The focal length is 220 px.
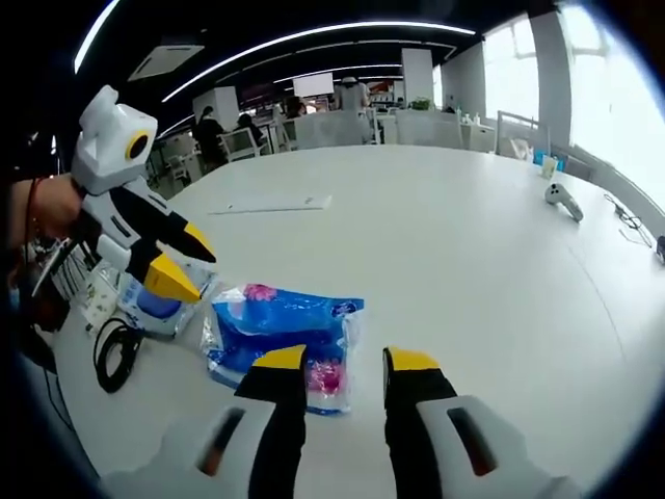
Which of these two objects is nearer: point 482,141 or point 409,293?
point 409,293

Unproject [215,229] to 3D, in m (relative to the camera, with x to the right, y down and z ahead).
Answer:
(-0.248, -0.047, 0.382)

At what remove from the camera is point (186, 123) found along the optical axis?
3884mm

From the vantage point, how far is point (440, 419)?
0.163 feet

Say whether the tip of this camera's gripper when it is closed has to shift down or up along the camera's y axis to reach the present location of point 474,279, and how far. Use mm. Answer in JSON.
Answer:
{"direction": "up", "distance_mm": 26}

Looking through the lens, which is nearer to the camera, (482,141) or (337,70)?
(482,141)

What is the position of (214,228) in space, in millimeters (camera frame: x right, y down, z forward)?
(-254, -50, 385)

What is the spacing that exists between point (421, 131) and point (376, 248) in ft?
4.084

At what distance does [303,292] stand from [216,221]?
12.09 inches

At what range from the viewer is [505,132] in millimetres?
978

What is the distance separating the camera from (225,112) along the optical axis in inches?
165.24

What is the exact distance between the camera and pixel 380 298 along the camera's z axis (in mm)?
212

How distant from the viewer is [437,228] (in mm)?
300

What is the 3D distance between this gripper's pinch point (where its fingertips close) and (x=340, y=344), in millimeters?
22

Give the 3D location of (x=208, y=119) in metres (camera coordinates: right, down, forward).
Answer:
(-2.018, -2.037, 2.410)

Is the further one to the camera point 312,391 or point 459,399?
point 312,391

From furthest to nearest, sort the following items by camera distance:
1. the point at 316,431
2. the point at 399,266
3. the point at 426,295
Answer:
1. the point at 399,266
2. the point at 426,295
3. the point at 316,431

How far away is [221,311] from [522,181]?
746 millimetres

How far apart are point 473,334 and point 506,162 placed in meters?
0.808

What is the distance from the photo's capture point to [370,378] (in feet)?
0.486

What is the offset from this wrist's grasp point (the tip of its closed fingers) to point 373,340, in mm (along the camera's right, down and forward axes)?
(16, 19, 49)

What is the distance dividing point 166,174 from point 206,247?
18.072 feet

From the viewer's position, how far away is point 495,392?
0.115 meters

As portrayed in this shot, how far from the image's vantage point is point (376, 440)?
0.108 m

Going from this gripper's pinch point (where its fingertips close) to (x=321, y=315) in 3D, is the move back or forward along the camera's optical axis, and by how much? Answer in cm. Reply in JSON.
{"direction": "forward", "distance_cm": 6.6}

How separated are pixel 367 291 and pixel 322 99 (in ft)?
10.795

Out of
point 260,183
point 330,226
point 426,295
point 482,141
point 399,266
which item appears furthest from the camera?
point 482,141
